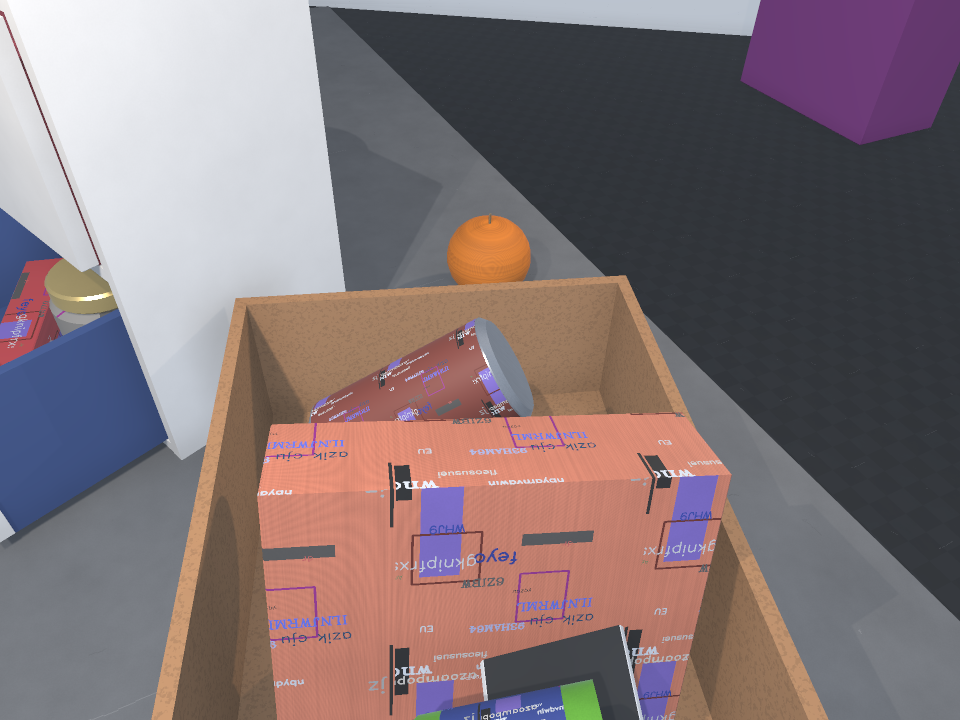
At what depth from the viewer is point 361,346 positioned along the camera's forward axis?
1.947ft

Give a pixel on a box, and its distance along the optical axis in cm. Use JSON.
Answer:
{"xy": [479, 553], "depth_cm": 35.7}

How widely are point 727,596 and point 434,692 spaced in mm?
168

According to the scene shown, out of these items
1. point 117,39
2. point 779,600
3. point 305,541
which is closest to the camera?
point 305,541

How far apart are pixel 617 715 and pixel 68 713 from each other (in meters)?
0.327

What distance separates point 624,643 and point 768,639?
0.070 metres

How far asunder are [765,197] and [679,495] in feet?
6.646

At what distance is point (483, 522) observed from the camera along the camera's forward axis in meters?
0.349

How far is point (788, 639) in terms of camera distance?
36.4 cm

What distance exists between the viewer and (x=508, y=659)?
0.387 meters

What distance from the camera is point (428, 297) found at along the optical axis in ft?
1.868

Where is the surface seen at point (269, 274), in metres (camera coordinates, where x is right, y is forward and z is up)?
(-0.163, 0.578, 0.066)

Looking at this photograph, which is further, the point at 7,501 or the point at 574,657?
the point at 7,501

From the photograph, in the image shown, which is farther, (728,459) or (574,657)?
(728,459)

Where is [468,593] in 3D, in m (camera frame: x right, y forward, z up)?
(-0.006, 0.367, -0.114)

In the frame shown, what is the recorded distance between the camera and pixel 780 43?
2601 mm

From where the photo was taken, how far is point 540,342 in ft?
2.014

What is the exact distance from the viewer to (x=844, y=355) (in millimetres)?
1655
